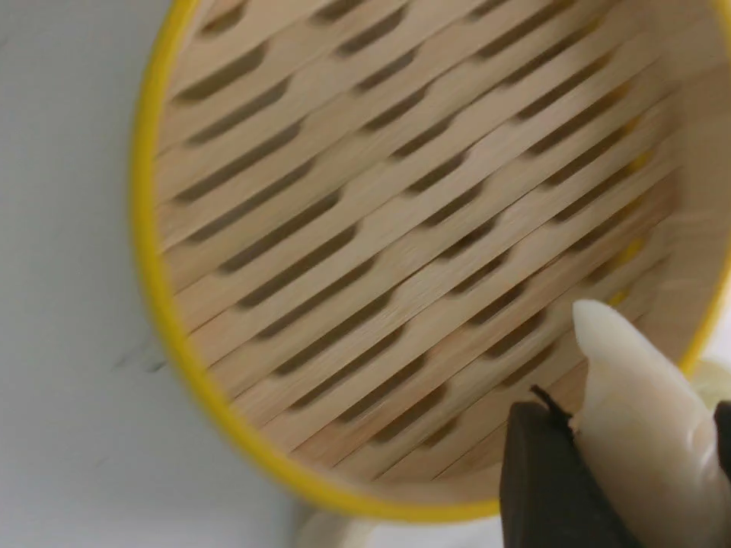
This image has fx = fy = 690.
<question>How far from the camera would you say pixel (x=486, y=468) is?
A) 0.95 m
B) 0.26 m
C) 0.50 m
D) 0.14 m</question>
<answer>B</answer>
<question>How far from the camera would you say pixel (x=269, y=178) is?
A) 0.46 m
B) 0.24 m</question>
<answer>B</answer>
<question>How far from the camera would you say pixel (x=627, y=170) is?
A) 0.16 m
B) 0.28 m
C) 0.09 m</question>
<answer>B</answer>
